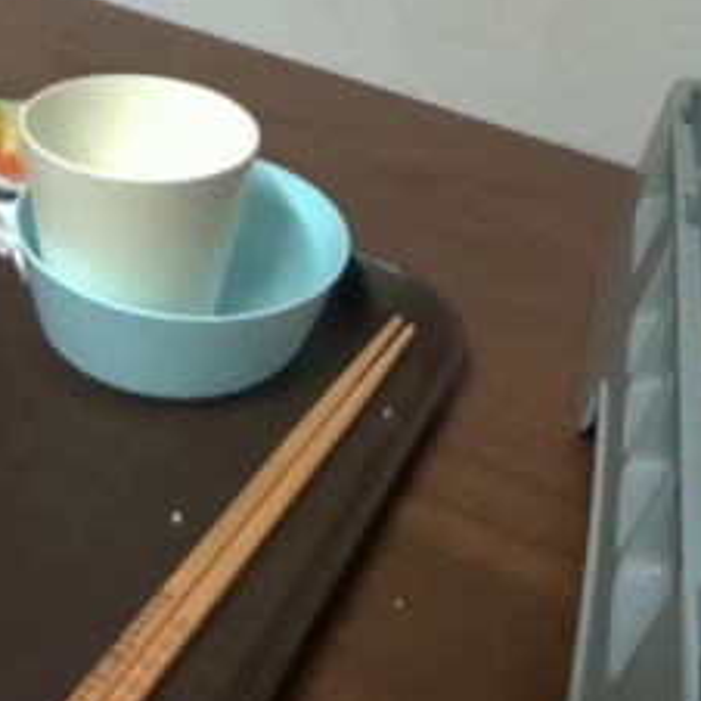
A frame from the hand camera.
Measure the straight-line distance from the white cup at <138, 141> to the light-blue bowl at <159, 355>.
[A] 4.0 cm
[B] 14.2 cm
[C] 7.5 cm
[C] 7.5 cm
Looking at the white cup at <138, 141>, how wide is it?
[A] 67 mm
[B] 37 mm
[A] 67 mm
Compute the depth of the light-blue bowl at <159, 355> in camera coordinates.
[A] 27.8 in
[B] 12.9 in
[B] 12.9 in
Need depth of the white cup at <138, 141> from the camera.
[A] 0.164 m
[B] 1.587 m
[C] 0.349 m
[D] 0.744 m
[C] 0.349 m
